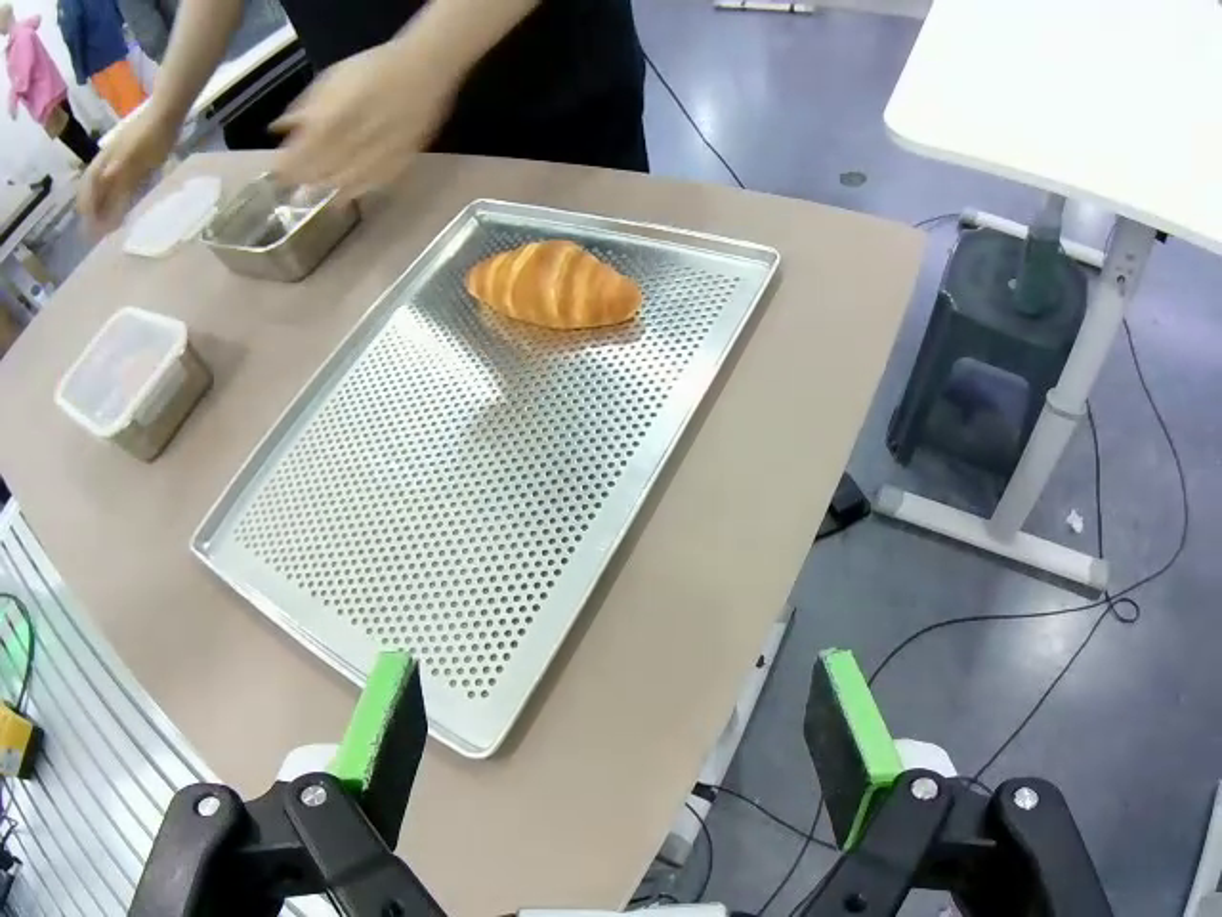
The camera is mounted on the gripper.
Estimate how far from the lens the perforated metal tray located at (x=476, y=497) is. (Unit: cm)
44.1
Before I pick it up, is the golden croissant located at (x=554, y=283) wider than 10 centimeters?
No.
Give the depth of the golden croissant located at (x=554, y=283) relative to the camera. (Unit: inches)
18.8
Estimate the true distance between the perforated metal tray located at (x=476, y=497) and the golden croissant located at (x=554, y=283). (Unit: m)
0.162
